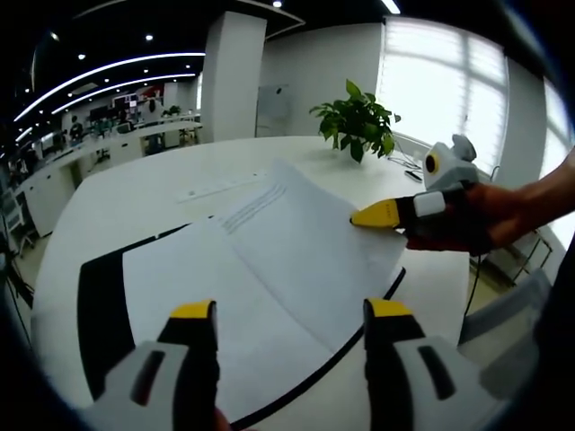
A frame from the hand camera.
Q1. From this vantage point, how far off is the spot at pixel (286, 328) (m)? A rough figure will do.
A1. 0.18 m from the camera.

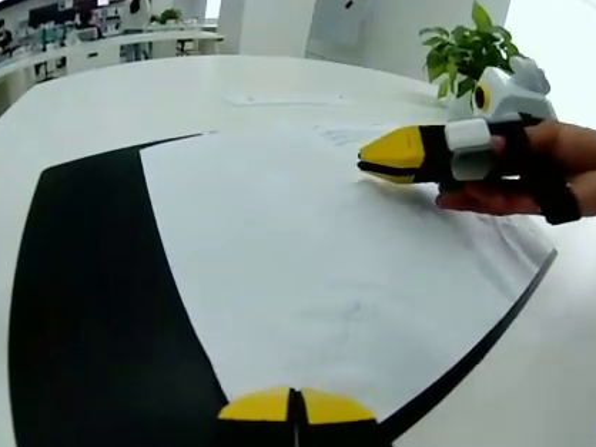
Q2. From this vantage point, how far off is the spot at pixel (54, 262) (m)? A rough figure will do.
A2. 0.14 m from the camera.

